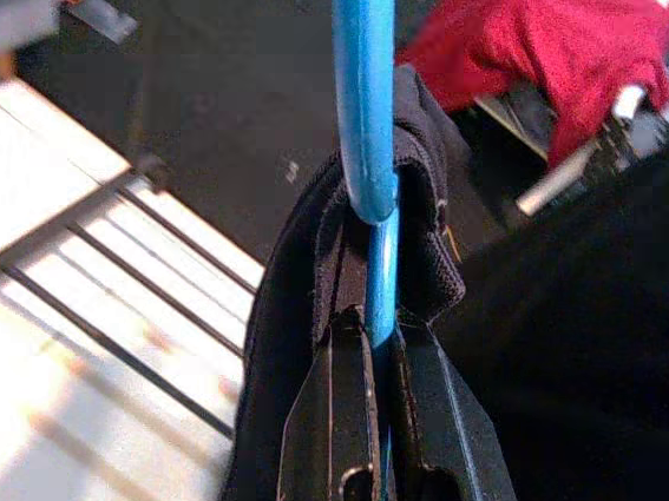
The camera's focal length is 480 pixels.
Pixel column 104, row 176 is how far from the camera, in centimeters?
approximately 95 cm
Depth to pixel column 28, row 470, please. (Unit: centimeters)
approximately 68 cm
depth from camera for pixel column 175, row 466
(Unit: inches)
approximately 30 in
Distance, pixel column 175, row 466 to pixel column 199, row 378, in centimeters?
approximately 14 cm
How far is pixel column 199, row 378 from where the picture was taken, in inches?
approximately 33 in
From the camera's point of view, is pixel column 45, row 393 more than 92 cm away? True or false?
false
